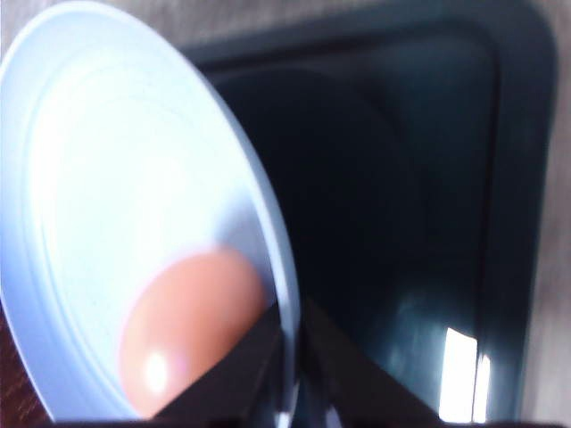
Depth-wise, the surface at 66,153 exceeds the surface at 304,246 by 4 cm.
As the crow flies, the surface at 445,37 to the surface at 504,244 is 6 cm.
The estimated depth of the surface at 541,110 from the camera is 10 cm.
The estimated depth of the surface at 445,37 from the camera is 11 cm.
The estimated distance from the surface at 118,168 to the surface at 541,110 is 15 cm.
